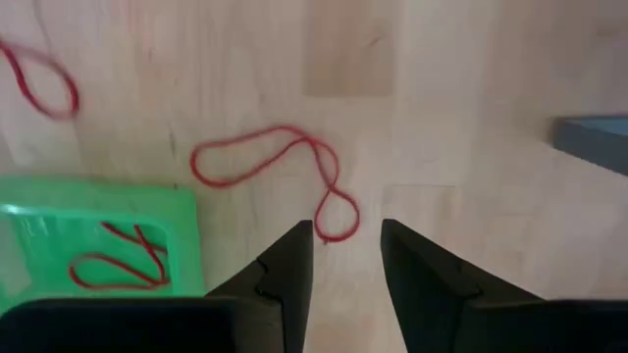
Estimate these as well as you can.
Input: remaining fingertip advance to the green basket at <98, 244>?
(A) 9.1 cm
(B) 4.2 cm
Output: (A) 9.1 cm
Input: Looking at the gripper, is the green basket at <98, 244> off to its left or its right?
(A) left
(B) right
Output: (A) left
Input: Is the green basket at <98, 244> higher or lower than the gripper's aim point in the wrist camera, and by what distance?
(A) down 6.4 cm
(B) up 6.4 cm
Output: (A) down 6.4 cm
